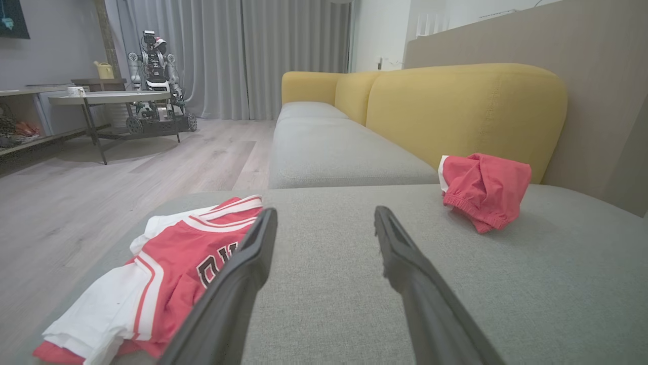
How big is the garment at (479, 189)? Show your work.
True size ≈ 12.0 cm
Opposite edges: (472, 223), (488, 155)
Size in pixels = √((488 − 472)² + (223 − 155)²) = 70 px
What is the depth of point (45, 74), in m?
1.92
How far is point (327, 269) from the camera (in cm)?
31.5
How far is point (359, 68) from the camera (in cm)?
284.3
